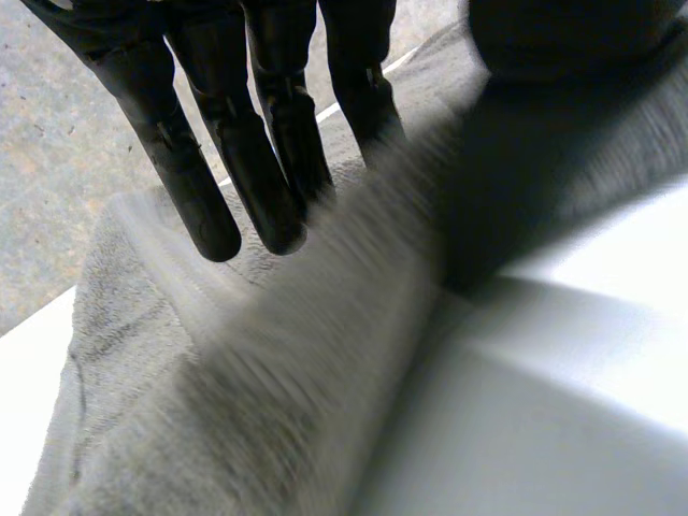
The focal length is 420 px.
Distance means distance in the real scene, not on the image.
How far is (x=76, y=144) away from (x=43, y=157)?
0.128ft

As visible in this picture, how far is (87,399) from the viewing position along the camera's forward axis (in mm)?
167

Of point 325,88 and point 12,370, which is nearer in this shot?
point 12,370

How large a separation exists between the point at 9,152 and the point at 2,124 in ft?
0.101

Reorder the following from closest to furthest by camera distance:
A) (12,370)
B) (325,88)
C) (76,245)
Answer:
(12,370)
(76,245)
(325,88)

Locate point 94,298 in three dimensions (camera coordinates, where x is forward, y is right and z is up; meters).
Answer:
(0.225, -0.135, -0.020)

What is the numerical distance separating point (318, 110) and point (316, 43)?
0.097 metres

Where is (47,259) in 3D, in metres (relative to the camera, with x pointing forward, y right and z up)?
(0.516, -0.367, 0.002)

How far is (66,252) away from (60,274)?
0.029 m

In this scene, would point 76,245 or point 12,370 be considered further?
point 76,245

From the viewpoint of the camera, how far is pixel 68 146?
1.668ft

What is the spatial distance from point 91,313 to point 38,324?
13.16 inches

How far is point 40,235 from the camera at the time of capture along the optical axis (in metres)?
0.509

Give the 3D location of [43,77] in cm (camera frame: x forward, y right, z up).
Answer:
(48.7, -35.1, 21.4)

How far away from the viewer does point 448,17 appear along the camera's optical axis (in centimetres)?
75.1

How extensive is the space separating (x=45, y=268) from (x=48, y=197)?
0.287ft

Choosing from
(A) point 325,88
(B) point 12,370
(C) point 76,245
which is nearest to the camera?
(B) point 12,370

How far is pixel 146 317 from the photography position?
0.202 m

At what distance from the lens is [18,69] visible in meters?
0.475

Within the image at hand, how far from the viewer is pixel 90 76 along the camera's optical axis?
1.670 ft

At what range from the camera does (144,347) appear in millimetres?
181

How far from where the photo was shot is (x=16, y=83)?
476 millimetres
